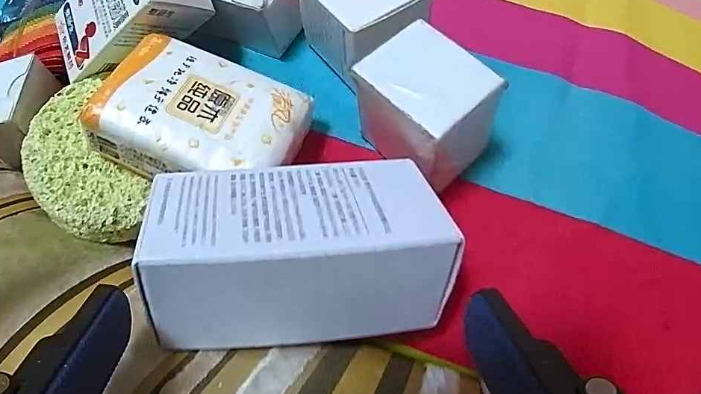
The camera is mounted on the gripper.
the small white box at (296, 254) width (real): 5 cm
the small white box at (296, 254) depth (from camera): 11 cm
